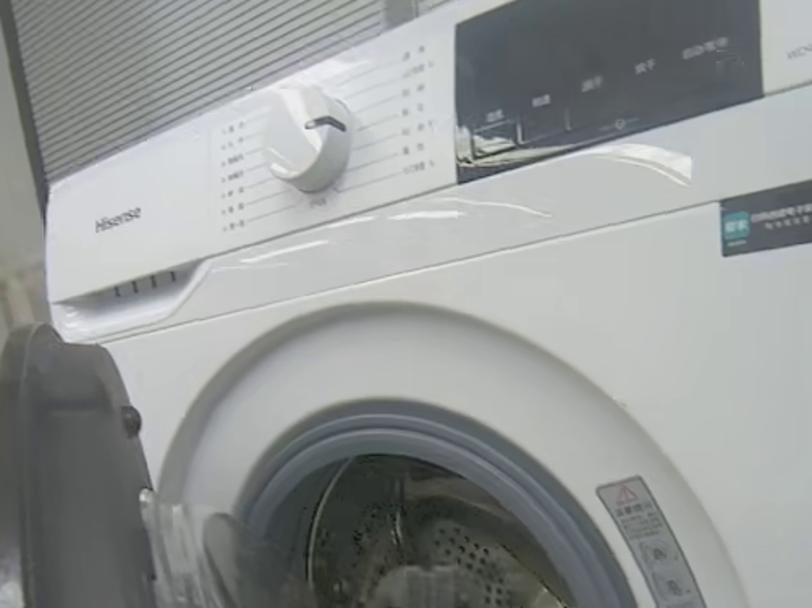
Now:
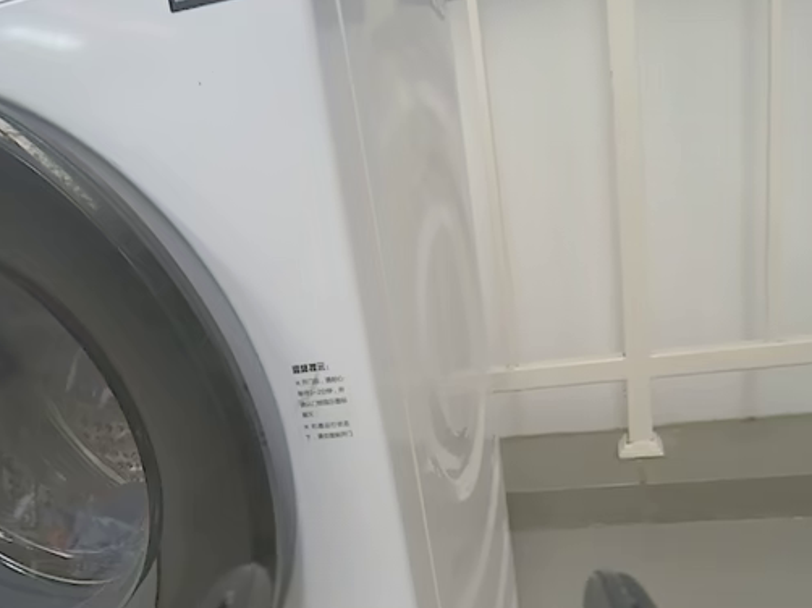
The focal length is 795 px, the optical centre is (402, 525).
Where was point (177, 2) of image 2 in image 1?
[732, 246]
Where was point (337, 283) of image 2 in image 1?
out of view
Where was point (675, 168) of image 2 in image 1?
out of view
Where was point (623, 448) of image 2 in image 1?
out of view
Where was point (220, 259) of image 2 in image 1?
[729, 513]
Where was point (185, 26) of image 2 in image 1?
[739, 271]
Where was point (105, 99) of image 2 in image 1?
[626, 340]
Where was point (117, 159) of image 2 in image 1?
[626, 399]
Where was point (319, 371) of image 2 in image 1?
out of view
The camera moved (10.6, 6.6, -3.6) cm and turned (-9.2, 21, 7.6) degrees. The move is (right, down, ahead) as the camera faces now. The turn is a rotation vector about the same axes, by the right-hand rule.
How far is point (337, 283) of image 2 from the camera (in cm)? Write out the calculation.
Match in image 1: out of view, so can't triangulate
Estimated depth ≈ 42.9 cm
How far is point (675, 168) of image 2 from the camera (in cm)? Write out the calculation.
Match in image 1: out of view, so can't triangulate
Estimated depth ≈ 130.9 cm
